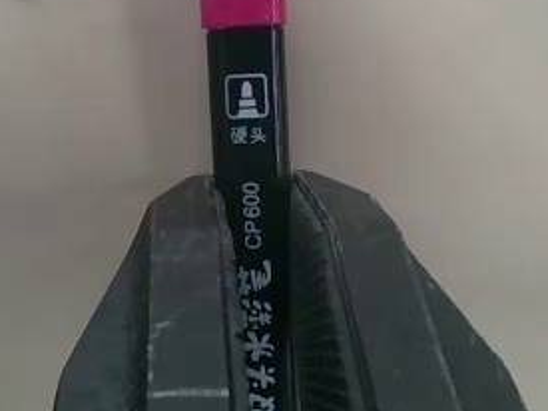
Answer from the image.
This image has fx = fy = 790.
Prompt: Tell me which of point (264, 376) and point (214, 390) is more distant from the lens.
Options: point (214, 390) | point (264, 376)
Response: point (264, 376)

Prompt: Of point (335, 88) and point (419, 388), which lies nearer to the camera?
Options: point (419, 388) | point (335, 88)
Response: point (419, 388)

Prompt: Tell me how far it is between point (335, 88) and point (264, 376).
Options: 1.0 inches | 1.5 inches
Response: 1.5 inches

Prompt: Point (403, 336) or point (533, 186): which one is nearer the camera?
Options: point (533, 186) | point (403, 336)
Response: point (403, 336)

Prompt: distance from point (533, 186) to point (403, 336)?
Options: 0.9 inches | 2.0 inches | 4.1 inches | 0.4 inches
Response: 2.0 inches

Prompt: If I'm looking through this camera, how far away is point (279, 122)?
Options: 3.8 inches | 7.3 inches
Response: 3.8 inches

